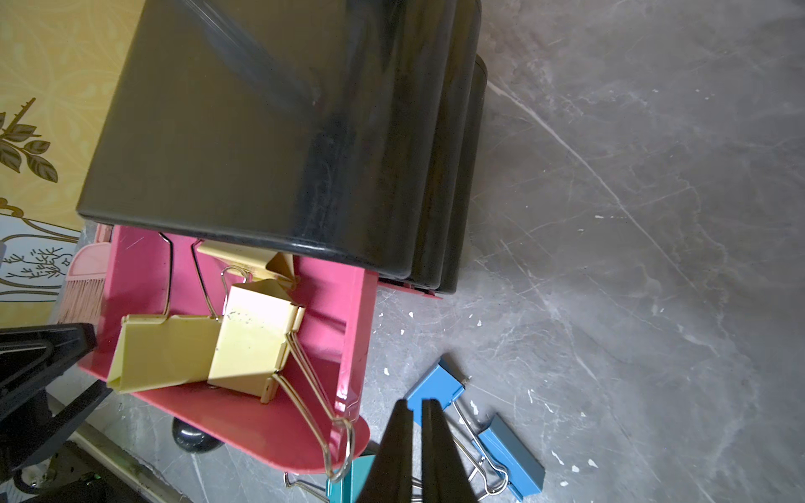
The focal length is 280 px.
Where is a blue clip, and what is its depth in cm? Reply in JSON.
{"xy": [437, 385], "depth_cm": 23.9}
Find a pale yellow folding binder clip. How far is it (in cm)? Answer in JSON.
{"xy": [269, 264], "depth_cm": 15.1}
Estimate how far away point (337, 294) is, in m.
0.155
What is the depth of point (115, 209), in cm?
13.7
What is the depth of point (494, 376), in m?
0.243
